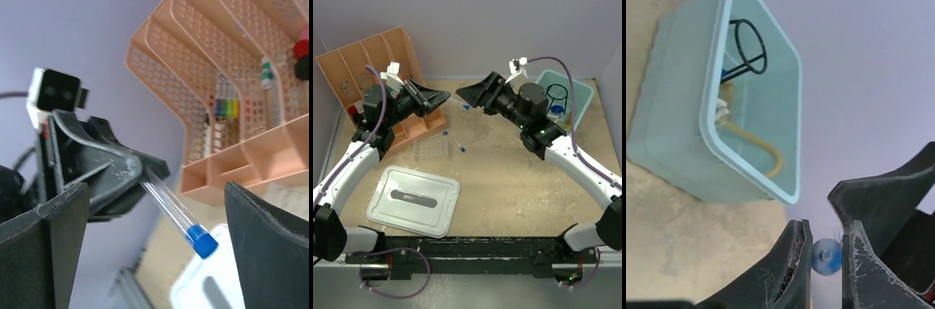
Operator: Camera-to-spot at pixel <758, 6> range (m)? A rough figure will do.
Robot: Approx. 0.62m
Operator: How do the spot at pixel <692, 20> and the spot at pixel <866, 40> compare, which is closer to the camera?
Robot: The spot at pixel <692, 20>
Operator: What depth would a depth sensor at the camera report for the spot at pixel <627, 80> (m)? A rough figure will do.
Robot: Approx. 0.56m
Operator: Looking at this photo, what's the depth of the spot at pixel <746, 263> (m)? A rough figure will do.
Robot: Approx. 0.70m
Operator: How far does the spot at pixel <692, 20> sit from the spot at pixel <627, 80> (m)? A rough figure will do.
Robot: Approx. 0.11m
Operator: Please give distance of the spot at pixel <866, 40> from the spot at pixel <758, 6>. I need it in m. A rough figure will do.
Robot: Approx. 0.26m
